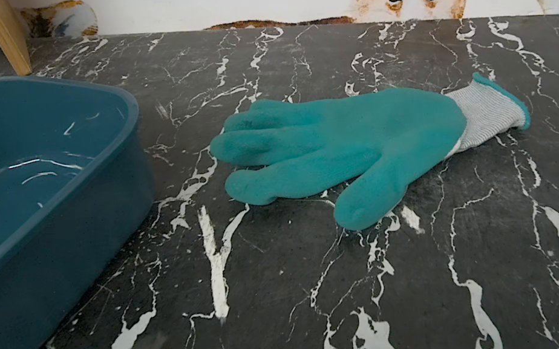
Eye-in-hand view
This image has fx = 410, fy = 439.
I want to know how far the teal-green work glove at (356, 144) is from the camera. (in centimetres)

27.7

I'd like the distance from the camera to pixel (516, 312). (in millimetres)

194

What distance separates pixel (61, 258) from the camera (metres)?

0.238

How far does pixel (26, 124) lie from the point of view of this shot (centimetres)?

36.3

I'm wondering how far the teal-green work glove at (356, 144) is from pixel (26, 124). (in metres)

0.260

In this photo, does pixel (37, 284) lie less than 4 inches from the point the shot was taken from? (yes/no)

No

